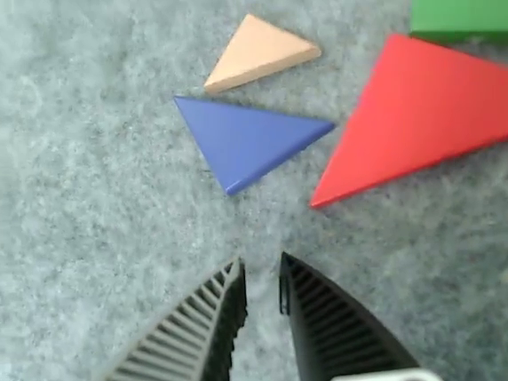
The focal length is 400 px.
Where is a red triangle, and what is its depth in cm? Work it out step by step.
Location: (435, 107)
Opposite edges: (399, 34), (444, 159)
Size in pixels = sqrt((444 - 399)^2 + (159 - 34)^2) = 133 px
Physical size: about 4.9 cm
Distance = focal length * physical size / size in pixels = 400 * 4.9 / 133 = 14.7 cm
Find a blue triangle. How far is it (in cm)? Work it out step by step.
Location: (244, 137)
Opposite edges: (241, 190), (255, 108)
Size in pixels = sqrt((255 - 241)^2 + (190 - 108)^2) = 83 px
Physical size: about 3.3 cm
Distance = focal length * physical size / size in pixels = 400 * 3.3 / 83 = 15.9 cm
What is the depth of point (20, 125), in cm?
20.0
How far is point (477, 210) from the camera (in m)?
0.14
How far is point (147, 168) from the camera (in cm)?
17.7
